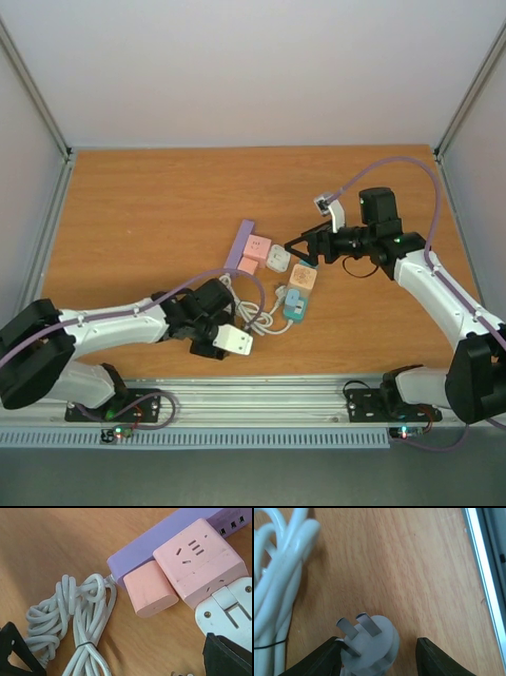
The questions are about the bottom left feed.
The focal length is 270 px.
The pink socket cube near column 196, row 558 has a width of 59 millimeters.
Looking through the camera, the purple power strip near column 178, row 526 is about 274 millimeters away.
